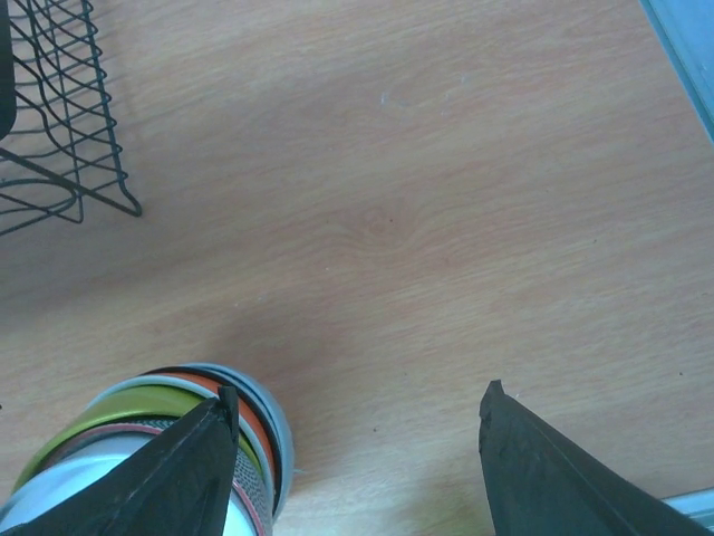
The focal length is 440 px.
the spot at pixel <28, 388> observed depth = 35.3 centimetres
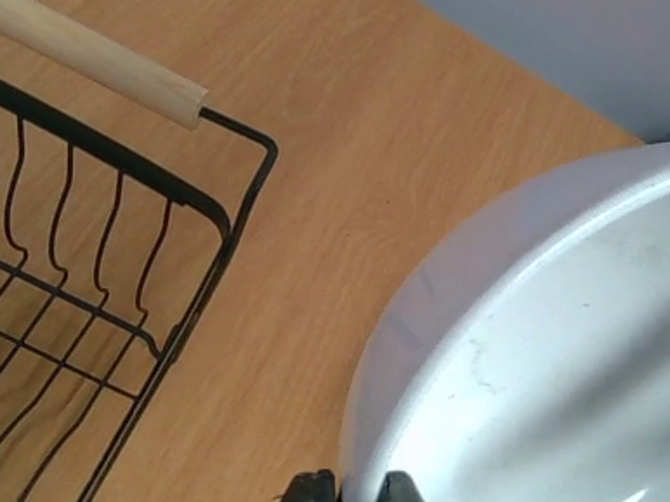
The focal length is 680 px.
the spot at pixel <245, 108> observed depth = 54.3 centimetres
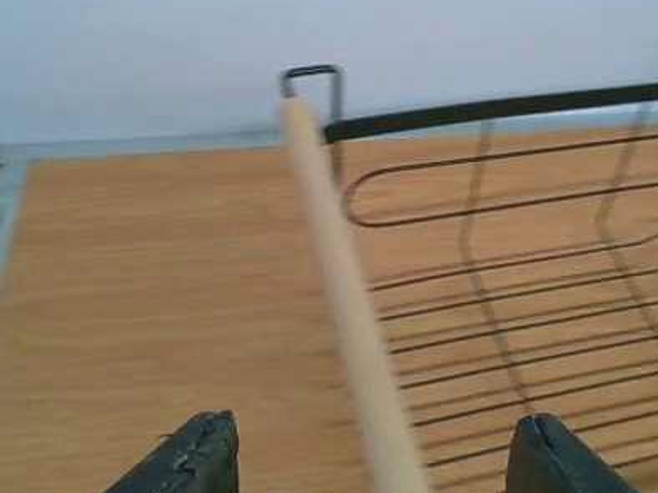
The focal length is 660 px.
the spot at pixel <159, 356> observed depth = 46.1 centimetres
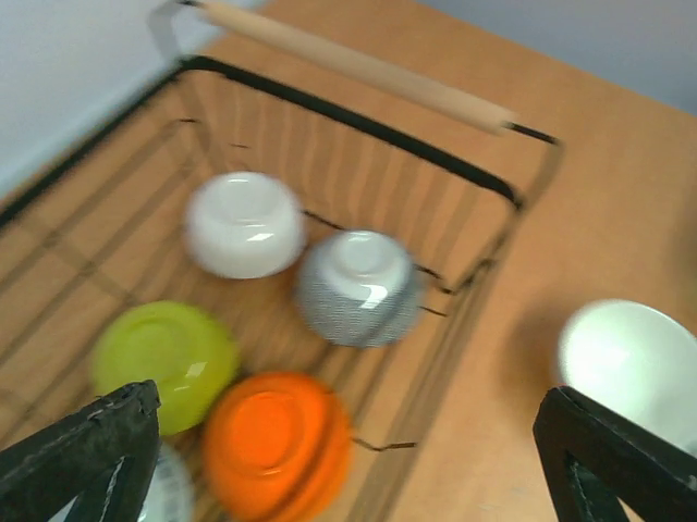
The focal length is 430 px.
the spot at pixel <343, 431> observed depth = 32.0 centimetres
